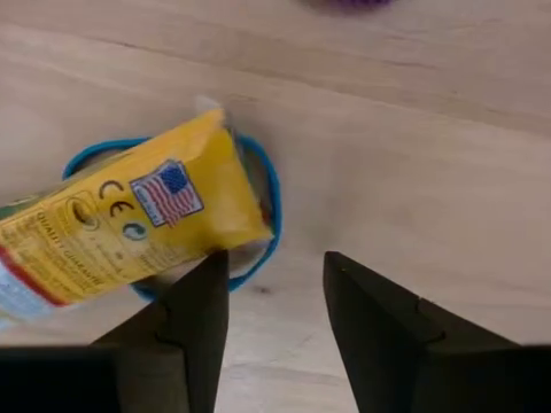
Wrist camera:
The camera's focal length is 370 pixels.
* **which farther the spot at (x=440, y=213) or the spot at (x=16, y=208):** The spot at (x=440, y=213)
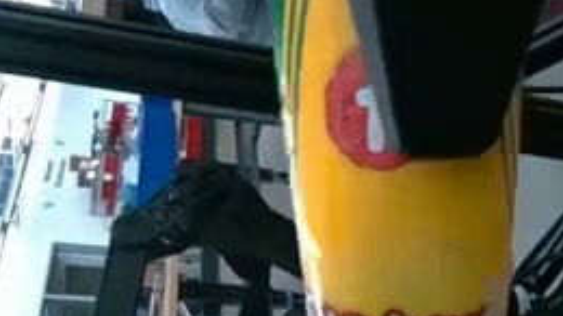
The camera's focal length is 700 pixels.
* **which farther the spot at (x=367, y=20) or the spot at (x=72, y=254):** The spot at (x=72, y=254)
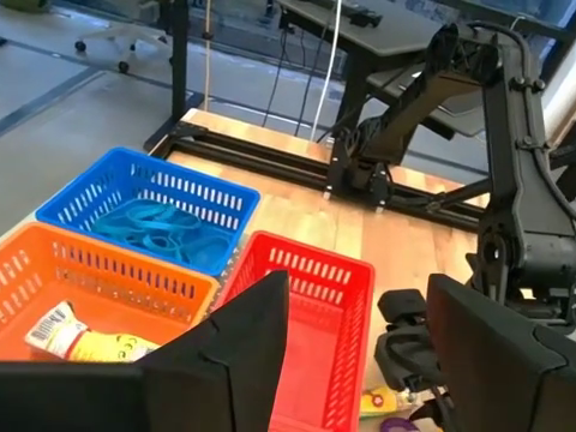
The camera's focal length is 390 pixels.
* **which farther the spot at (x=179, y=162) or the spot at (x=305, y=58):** The spot at (x=305, y=58)
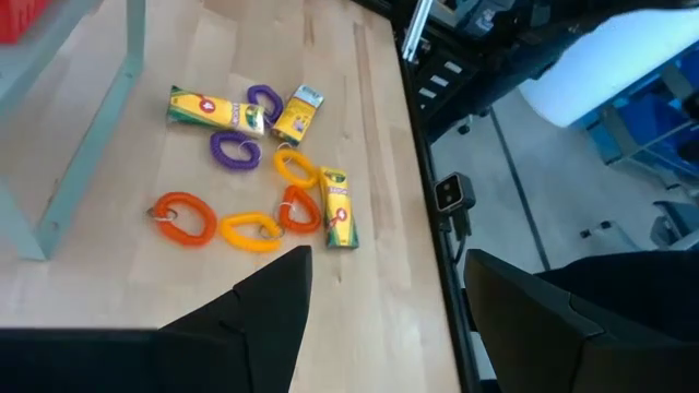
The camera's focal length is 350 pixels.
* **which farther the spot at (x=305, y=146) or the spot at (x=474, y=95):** The spot at (x=474, y=95)
